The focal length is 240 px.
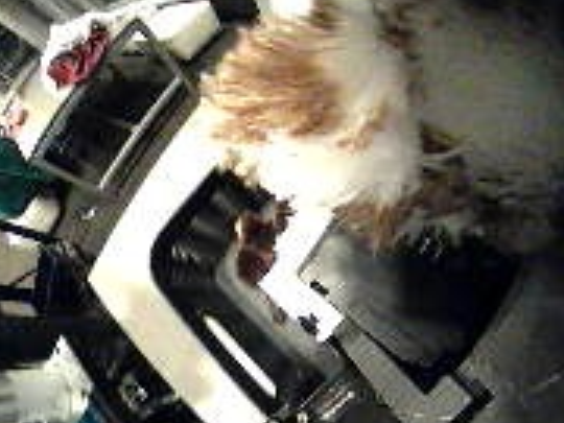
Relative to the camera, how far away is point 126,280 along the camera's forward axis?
0.37 metres

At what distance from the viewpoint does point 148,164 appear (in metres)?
1.40

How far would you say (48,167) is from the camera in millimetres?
820

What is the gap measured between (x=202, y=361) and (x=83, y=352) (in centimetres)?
26.3

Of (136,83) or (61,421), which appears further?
(136,83)

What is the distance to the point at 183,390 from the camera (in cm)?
28.1

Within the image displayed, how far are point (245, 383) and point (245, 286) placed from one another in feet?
0.53

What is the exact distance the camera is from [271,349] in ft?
0.89

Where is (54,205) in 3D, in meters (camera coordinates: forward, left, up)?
(1.331, 1.769, 0.130)

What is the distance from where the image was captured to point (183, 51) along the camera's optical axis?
1.52 metres

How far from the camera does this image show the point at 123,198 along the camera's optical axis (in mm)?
1337

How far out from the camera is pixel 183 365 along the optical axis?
0.30 metres

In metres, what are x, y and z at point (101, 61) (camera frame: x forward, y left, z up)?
(0.856, 0.817, 0.806)

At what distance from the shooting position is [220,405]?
0.27 meters

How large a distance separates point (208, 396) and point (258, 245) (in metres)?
0.24

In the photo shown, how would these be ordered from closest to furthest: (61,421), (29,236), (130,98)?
(61,421), (29,236), (130,98)

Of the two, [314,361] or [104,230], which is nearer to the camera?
[314,361]

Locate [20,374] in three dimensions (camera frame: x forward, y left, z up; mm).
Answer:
(167, 420, -261)

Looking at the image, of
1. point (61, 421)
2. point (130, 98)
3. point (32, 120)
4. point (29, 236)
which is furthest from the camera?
point (130, 98)

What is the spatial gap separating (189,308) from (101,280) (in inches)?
12.37

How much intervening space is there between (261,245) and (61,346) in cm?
43.6

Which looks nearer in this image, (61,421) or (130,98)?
(61,421)

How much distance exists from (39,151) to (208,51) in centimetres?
152.0
